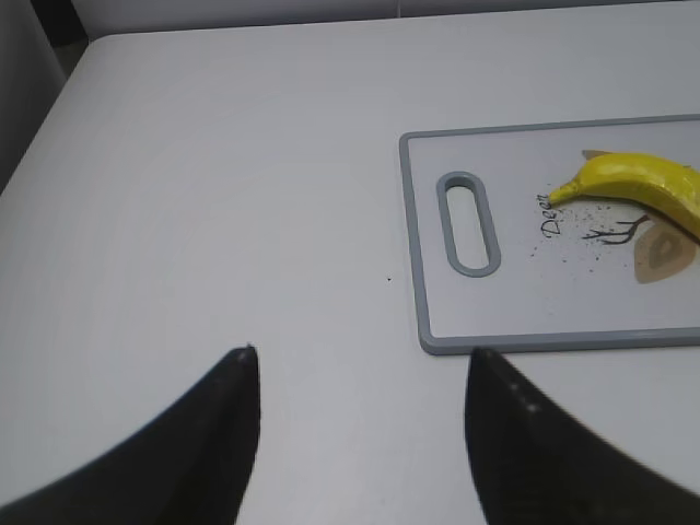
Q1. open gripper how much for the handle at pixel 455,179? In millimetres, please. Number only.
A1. 39

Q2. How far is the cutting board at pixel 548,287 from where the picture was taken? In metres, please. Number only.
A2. 0.39

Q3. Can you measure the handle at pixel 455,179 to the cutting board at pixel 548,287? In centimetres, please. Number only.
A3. 13

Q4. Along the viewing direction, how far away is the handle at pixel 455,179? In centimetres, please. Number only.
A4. 47

